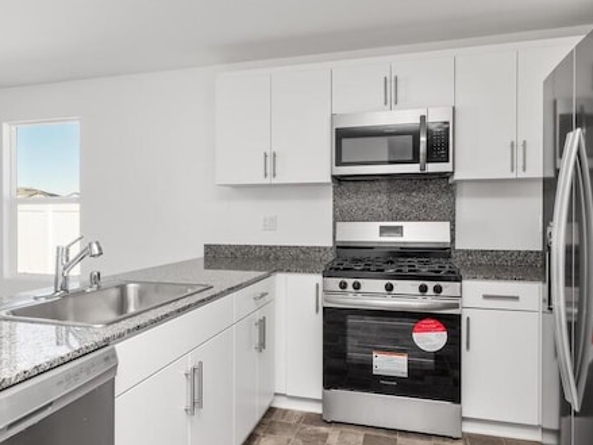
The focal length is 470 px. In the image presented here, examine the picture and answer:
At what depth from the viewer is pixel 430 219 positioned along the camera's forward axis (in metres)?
3.18

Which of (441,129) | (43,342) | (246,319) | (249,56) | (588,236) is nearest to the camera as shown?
(43,342)

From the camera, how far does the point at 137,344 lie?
4.46 ft

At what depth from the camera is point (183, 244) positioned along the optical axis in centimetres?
364

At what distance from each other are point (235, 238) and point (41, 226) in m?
1.94

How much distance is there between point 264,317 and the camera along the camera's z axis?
104 inches

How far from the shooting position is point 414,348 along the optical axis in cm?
257

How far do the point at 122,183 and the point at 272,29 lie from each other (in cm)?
178

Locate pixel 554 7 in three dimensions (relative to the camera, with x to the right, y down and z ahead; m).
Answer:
(1.44, -1.20, 2.74)

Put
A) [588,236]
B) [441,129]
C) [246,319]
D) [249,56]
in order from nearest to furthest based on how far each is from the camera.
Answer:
[588,236] < [246,319] < [441,129] < [249,56]

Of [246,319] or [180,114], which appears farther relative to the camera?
[180,114]

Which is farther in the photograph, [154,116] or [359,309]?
[154,116]

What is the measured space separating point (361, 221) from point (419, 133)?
756 mm

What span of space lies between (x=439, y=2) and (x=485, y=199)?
1.25 metres

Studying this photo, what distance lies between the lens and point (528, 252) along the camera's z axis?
3.07m

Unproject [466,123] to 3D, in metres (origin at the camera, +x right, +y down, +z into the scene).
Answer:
(0.99, -0.58, 2.82)

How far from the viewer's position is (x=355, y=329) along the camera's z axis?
104 inches

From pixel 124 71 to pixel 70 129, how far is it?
2.65ft

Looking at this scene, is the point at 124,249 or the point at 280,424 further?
the point at 124,249

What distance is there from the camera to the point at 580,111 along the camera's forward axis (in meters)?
1.47

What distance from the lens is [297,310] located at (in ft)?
9.28

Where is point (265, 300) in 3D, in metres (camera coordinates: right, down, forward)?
(-0.18, 0.45, 2.67)

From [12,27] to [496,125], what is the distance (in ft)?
9.78
